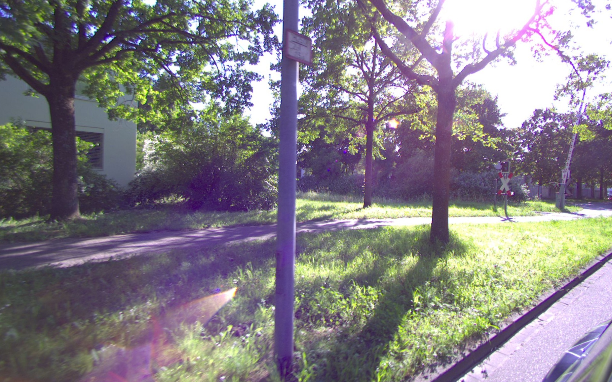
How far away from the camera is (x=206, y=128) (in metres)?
16.2

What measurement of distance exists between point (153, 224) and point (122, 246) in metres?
2.59

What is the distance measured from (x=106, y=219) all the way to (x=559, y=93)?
1495 centimetres

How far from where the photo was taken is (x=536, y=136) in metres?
45.8

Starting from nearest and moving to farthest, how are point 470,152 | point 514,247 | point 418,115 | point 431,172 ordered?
point 514,247 → point 418,115 → point 431,172 → point 470,152

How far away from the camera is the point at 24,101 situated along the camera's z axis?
14.7m

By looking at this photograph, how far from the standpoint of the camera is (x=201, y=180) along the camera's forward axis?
1818 centimetres

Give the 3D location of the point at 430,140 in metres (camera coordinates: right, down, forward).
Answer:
(14.53, -5.66, 38.84)

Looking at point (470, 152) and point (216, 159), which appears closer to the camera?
point (216, 159)

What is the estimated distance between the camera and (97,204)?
13.2 m

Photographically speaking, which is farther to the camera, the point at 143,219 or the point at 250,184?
the point at 250,184

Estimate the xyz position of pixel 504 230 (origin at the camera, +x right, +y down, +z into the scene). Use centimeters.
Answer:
(581, 110, 974)

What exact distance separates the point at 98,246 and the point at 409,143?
38112 mm

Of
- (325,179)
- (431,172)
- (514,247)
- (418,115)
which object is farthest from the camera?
(325,179)

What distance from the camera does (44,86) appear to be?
876 cm

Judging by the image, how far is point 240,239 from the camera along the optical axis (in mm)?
7671

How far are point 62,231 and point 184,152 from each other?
1201 cm

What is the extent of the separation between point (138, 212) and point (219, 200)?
4.25 m

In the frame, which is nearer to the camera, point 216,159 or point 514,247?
point 514,247

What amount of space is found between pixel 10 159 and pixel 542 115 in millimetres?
57000

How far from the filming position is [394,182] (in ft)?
129

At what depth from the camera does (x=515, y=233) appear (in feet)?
29.8

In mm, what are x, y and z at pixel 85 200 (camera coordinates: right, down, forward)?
(-8571, 368, 13040)
